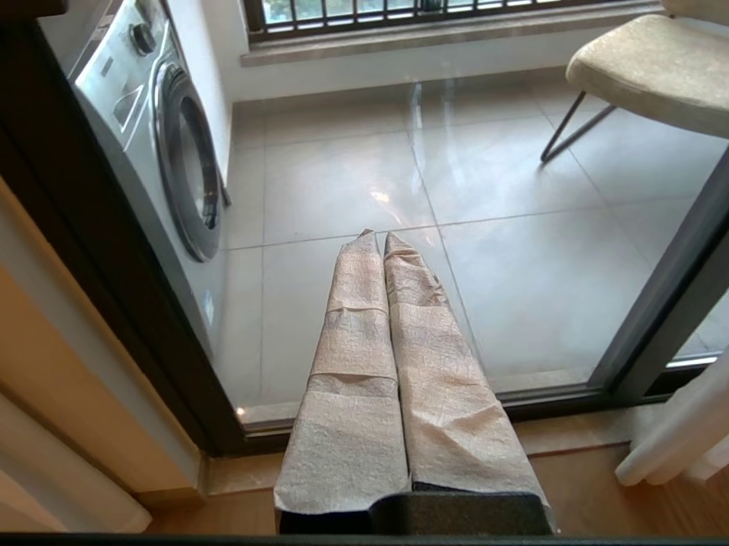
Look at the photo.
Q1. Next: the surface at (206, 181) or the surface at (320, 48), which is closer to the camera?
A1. the surface at (206, 181)

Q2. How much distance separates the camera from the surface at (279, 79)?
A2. about 1.95 m

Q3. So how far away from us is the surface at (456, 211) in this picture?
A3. about 1.70 m

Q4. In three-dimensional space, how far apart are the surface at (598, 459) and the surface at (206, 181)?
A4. about 1.20 m

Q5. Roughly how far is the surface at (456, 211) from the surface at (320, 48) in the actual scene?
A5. about 0.82 m

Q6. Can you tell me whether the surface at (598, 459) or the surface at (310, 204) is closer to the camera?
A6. the surface at (598, 459)

